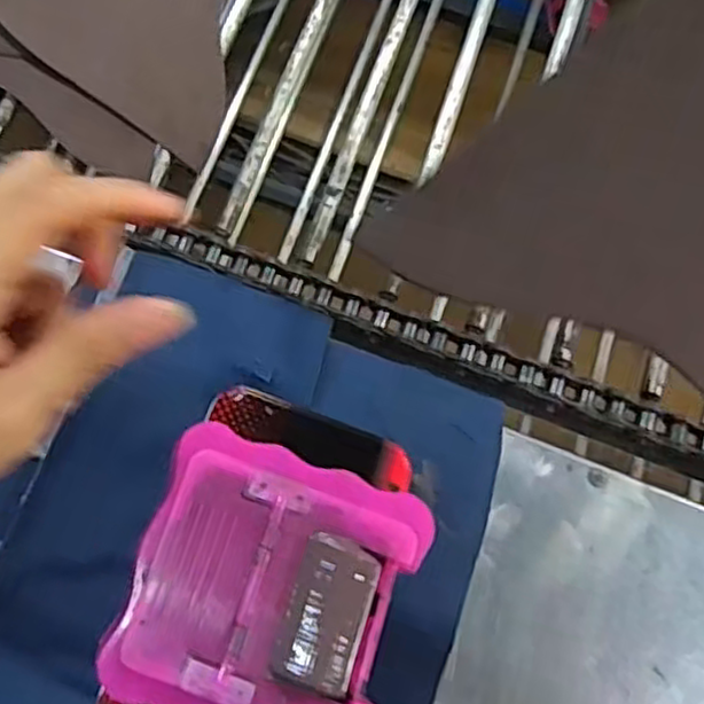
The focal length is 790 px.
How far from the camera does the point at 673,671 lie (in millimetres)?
464

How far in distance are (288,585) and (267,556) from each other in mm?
13

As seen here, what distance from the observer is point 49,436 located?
41.7 cm

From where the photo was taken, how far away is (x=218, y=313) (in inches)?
17.42

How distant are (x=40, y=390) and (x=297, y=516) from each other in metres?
0.133

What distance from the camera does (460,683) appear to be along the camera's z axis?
0.441 m

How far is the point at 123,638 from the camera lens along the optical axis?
294mm

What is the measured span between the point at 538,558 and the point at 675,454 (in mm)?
116

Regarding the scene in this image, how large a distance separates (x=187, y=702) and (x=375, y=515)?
0.326ft

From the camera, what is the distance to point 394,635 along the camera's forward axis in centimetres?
44.1

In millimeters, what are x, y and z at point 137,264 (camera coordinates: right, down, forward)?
(-129, -52, 448)

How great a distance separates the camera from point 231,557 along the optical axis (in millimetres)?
309

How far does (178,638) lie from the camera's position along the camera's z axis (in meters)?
0.298

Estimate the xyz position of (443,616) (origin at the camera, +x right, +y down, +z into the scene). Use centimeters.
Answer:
(4.4, 13.9, 44.7)

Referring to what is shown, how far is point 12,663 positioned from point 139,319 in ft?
0.841

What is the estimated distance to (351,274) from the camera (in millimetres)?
514

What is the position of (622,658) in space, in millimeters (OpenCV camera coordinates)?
(137, 161, 462)

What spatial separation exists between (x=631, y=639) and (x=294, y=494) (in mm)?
244
